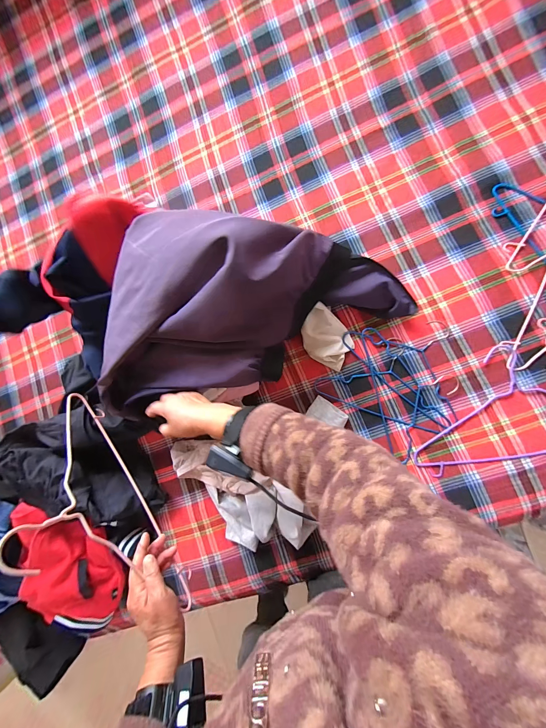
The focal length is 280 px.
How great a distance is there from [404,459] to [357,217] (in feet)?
1.758

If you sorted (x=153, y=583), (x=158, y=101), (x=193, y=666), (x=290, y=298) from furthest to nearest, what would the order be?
(x=158, y=101), (x=290, y=298), (x=153, y=583), (x=193, y=666)

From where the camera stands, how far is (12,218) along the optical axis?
0.774m

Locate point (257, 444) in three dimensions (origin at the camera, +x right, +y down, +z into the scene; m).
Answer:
(-0.020, 0.102, 0.354)

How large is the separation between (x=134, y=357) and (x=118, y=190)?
0.511m

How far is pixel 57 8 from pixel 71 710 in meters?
2.618

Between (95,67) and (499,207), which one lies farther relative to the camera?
(95,67)

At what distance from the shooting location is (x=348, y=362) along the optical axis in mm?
617

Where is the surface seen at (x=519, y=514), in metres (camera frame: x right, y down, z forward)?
(0.463, 0.282, 0.525)

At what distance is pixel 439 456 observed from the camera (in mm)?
568

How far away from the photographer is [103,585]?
2.063ft

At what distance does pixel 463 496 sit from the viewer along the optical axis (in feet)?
1.803

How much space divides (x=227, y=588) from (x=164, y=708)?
30.8cm

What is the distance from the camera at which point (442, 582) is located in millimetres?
164

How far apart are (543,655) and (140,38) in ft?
4.027

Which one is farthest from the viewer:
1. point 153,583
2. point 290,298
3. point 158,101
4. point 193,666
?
point 158,101

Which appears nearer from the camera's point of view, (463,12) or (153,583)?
(153,583)

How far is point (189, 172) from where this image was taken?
0.693 m

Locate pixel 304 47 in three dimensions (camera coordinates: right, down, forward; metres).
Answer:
(0.073, -0.736, 0.650)

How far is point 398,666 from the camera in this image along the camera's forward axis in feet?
0.453

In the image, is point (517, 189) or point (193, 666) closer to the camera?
point (193, 666)

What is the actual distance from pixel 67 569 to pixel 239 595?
0.366 meters

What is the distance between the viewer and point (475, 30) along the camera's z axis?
59.2 centimetres
